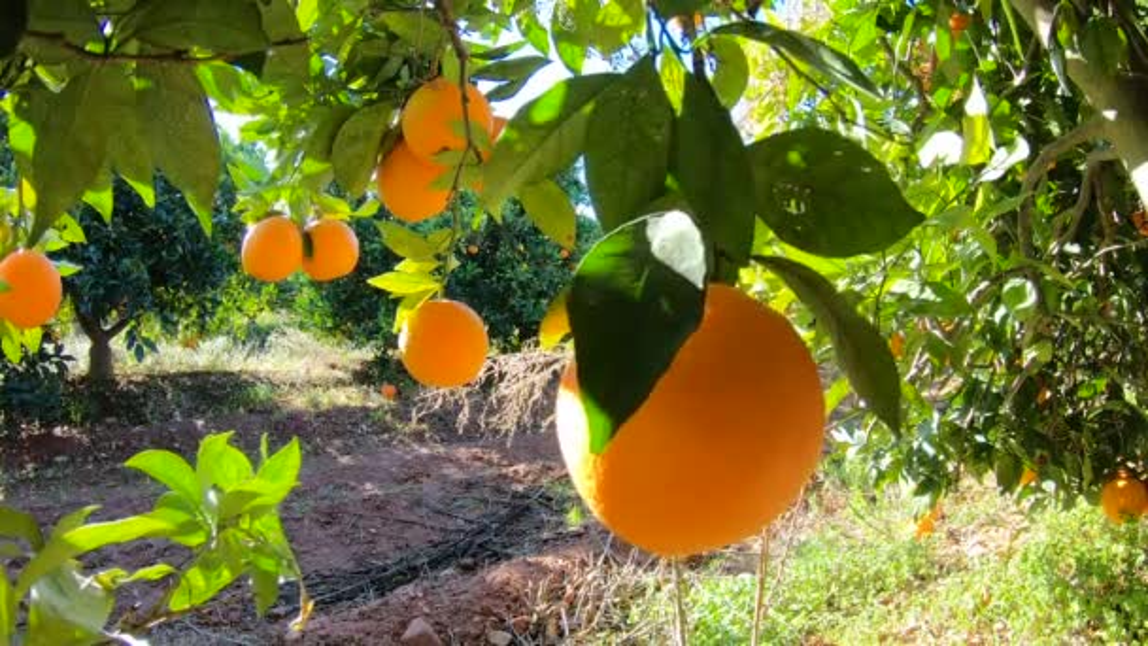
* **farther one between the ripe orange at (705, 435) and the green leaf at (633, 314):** the ripe orange
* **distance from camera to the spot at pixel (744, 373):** 38 cm
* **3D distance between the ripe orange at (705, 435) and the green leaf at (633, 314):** 8 cm
